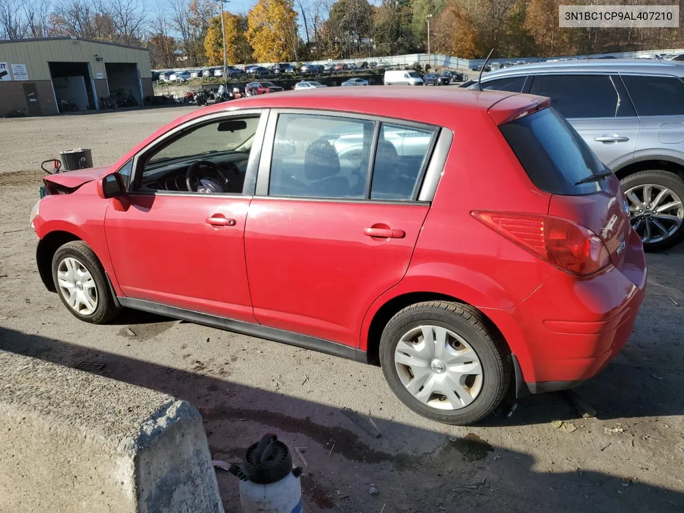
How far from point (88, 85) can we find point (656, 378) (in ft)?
180

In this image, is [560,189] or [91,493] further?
[560,189]

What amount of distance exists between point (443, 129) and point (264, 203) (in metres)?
1.18

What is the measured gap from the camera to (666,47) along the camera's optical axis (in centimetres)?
7706

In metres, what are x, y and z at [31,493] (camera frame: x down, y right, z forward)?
(0.92, -1.21, 2.10)

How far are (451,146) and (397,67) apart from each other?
7499cm

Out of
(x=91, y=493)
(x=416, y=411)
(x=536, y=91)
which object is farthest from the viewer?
(x=536, y=91)

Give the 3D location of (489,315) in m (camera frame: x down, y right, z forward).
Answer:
(0.30, 0.75, 2.76)

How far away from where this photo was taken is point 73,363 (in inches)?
157

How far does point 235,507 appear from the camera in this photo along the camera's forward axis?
2.62m

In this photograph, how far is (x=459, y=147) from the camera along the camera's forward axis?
285 cm

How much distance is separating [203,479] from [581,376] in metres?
1.91

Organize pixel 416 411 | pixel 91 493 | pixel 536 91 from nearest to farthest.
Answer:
pixel 91 493
pixel 416 411
pixel 536 91

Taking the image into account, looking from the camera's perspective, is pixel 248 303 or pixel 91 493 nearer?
pixel 91 493

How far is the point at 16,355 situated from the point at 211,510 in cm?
129

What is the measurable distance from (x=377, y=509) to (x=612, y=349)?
1437mm

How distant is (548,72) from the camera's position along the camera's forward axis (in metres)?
6.14

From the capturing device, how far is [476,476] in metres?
2.73

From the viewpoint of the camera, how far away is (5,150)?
18156 mm

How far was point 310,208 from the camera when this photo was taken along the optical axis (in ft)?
10.6

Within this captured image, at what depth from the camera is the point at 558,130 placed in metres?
3.27

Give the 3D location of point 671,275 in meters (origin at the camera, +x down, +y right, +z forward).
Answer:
(0.18, 3.14, 5.12)
